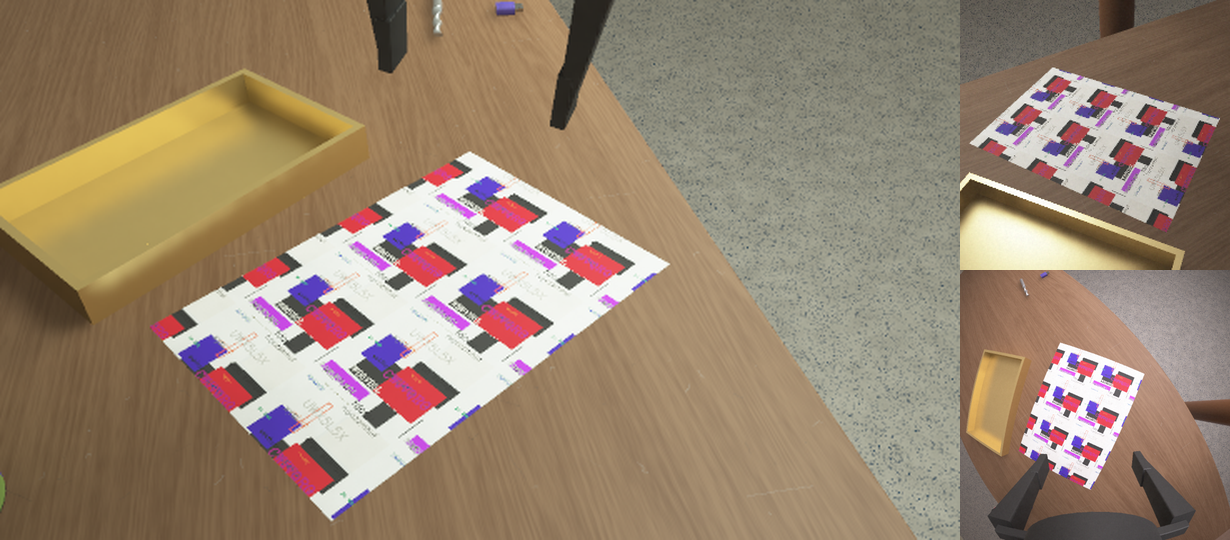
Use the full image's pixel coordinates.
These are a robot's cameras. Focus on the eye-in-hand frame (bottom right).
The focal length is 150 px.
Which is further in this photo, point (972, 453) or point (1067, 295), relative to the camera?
point (972, 453)

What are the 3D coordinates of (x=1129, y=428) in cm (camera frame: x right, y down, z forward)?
(7.4, 5.0, 32.6)

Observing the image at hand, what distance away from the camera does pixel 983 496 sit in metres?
1.479

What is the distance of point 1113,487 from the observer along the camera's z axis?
32.9 cm

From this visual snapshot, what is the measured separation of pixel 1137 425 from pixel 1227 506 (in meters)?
0.431

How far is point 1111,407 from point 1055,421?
0.132 m

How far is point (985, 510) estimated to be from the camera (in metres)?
1.486

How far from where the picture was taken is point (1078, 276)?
1.314 metres

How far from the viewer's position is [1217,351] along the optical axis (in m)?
1.137

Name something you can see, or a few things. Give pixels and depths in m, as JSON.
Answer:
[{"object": "tray", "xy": [996, 399], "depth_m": 0.367}, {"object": "plug", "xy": [1044, 274], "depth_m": 0.347}]

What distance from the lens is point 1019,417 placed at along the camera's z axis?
1.180 feet

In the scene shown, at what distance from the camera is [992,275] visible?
0.392 m

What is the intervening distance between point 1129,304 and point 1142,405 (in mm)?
1354

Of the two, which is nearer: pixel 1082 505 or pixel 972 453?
pixel 1082 505

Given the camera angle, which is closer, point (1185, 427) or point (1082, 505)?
point (1185, 427)

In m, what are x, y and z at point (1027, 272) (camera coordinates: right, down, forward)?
(-0.233, -0.472, 0.367)

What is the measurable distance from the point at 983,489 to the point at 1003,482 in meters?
1.855

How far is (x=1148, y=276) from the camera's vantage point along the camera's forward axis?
3.992 ft
